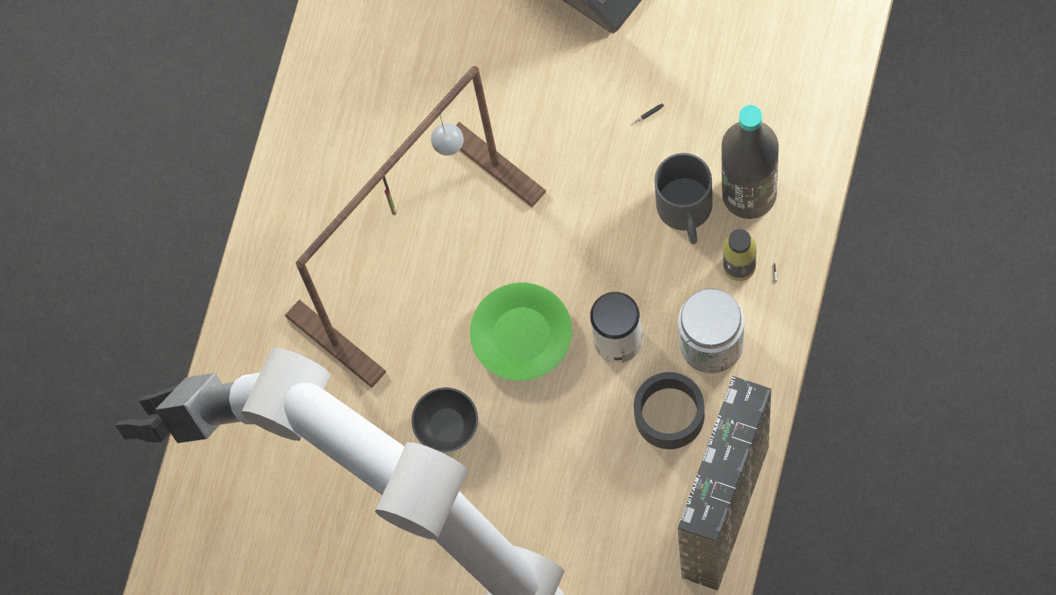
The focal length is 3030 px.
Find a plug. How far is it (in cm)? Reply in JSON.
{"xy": [649, 112], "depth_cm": 423.5}
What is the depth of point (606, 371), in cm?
413.4
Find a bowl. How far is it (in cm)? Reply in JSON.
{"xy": [444, 419], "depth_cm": 412.5}
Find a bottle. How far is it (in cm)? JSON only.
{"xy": [739, 255], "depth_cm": 407.3}
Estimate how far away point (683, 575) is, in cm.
402.1
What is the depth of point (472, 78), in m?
3.885
